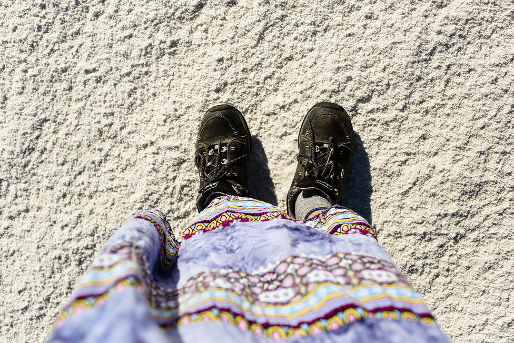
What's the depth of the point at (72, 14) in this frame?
67.3 centimetres.
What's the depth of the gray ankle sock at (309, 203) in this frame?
62.0 centimetres.
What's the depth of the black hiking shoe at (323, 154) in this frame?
63.4 centimetres.
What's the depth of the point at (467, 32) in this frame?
63.5 centimetres.
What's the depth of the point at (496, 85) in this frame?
63.1 centimetres.
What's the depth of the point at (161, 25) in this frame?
66.0 centimetres.
